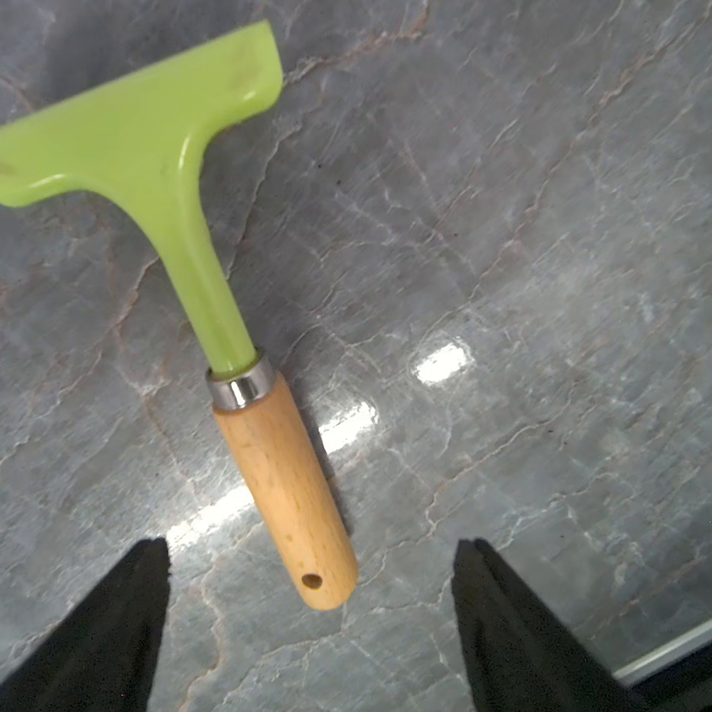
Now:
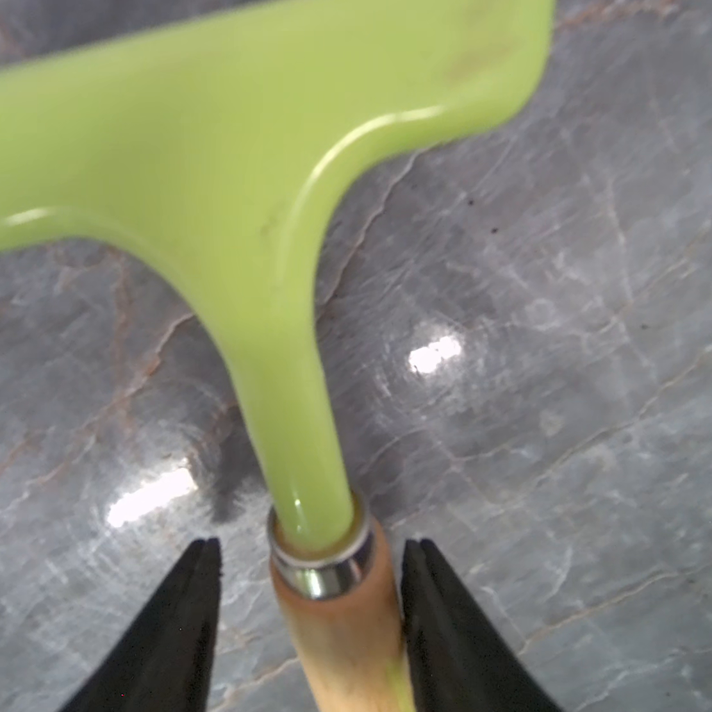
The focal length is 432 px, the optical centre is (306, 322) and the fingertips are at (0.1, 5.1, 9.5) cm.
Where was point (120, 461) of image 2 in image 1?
[119, 370]
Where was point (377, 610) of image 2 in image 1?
[278, 418]
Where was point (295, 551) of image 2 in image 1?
[217, 377]
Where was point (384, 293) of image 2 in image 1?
[275, 232]
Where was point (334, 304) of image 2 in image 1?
[244, 243]
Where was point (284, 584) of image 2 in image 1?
[217, 410]
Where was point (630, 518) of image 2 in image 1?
[486, 381]
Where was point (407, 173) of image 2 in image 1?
[276, 153]
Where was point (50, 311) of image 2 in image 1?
[67, 268]
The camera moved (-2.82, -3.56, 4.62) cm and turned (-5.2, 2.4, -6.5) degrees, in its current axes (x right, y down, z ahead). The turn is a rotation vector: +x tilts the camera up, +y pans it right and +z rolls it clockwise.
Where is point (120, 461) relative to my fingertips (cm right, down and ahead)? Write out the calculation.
Same point in image 1: (119, 370)
Lens distortion: small
With the camera's turn undone = (119, 370) rotated by (5.2, -2.4, 6.5) degrees = (96, 308)
Disparity in y = 308 - 461 = -153 px
Pixels from centre = 308 - 322 = -14 px
Depth = (focal length · move down - pixels from centre · move ahead) / disparity = (432 · (-3.56) - (-14) · 4.62) / (-153) = (-1537.92 - (-64.68)) / (-153) = -1473.24 / (-153) = 9.6 cm
Right of the camera ≈ -4.2 cm
Down from the camera ≈ 2.9 cm
From the fingertips = (right, down, depth) - fingertips = (-4.2, 2.9, 9.6) - (0.1, 5.1, 9.5) = (-4.3, -2.2, 0.1) cm
Would closing now pinch that exact spot? no
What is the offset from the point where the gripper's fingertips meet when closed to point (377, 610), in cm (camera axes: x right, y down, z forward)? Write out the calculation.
Same point in image 1: (278, 418)
Lens distortion: small
With the camera's turn undone = (278, 418) rotated by (5.2, -2.4, 6.5) degrees = (252, 373)
Disparity in y = 373 - 610 = -237 px
Pixels from centre = 373 - 322 = 51 px
Depth = (focal length · move down - pixels from centre · move ahead) / disparity = (432 · (-3.56) - 51 · 4.62) / (-237) = (-1537.92 - 235.62) / (-237) = -1773.54 / (-237) = 7.5 cm
Right of the camera ≈ 1.2 cm
Down from the camera ≈ 4.7 cm
From the fingertips = (right, down, depth) - fingertips = (1.2, 4.7, 7.5) - (0.1, 5.1, 9.5) = (1.1, -0.4, -2.0) cm
Would closing now pinch that exact spot? maybe
